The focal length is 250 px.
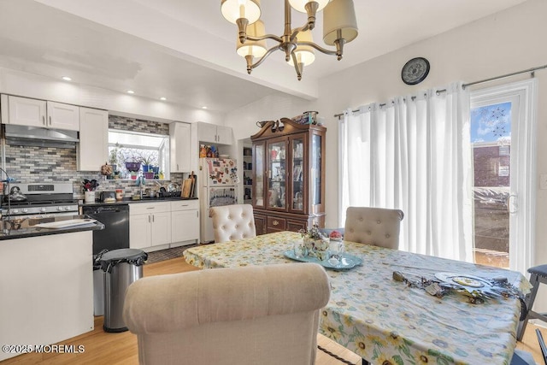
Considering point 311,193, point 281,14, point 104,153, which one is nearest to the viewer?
point 281,14

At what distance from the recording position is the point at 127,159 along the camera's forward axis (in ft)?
14.6

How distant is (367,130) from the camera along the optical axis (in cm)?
298

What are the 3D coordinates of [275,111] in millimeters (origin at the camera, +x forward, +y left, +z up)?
(4168, -35, 1164)

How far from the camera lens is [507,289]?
103 centimetres

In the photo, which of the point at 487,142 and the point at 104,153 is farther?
the point at 104,153

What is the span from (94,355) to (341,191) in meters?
2.80

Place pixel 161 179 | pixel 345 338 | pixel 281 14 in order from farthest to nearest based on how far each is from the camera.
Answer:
1. pixel 161 179
2. pixel 281 14
3. pixel 345 338

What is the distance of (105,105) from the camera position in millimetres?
3895

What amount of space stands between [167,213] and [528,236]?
446cm

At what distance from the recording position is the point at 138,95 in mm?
4156

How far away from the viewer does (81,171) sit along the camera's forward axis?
3877mm

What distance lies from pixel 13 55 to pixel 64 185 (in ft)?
5.49

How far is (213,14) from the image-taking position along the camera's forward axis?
2154 millimetres

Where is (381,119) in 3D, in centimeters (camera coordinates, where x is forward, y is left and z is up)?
(285, -121, 71)

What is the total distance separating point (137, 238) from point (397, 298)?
13.0 feet

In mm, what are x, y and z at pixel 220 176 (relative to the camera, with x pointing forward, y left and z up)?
(4844, 1019, 114)

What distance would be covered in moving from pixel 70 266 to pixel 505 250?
3.55 meters

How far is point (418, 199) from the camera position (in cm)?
253

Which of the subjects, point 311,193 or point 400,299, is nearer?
point 400,299

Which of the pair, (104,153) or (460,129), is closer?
(460,129)

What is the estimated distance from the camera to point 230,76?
3314 mm

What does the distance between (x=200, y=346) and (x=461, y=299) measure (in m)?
0.98
